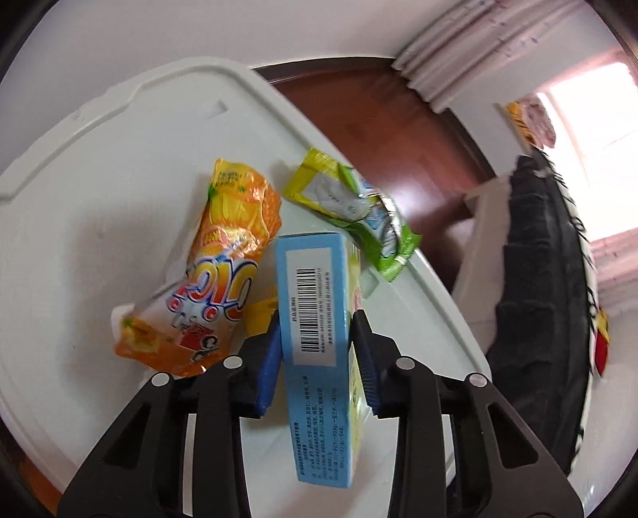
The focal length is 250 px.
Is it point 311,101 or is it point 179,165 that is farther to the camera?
point 311,101

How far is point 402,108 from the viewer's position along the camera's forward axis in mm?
1126

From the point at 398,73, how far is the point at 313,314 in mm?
1823

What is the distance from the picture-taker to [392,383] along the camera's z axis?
7.1 cm

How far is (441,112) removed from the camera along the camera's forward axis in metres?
1.37

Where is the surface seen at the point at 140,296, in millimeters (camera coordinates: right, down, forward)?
(-122, 25, 131)

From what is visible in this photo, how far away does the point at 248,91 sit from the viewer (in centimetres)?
21.2

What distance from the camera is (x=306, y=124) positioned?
0.23 meters

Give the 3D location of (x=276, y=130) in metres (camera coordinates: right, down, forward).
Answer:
(-0.045, -0.127, 0.216)

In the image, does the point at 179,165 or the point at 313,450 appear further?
the point at 179,165

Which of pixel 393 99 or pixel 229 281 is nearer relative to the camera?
pixel 229 281

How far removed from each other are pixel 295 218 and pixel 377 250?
74mm

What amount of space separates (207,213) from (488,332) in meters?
0.59

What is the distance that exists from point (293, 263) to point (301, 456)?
103 mm

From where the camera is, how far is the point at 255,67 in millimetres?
562

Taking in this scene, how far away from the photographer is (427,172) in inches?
40.60

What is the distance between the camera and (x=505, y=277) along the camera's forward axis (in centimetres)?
49.7

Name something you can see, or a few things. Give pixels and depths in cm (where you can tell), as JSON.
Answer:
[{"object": "orange drink pouch", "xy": [211, 275], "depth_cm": 11.8}, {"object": "green wrapper", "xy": [351, 207], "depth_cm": 19.2}, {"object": "white bin lid", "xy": [100, 179]}]
